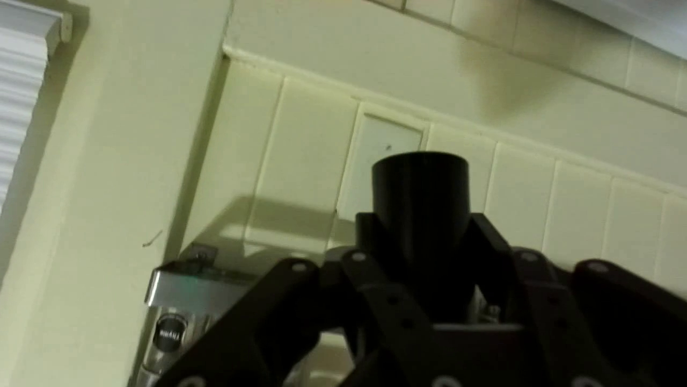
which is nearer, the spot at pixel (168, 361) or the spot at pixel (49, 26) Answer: The spot at pixel (168, 361).
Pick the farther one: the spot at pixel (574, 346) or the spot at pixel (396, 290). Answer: The spot at pixel (396, 290).
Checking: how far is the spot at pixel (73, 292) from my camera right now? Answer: Approx. 12.8 inches.
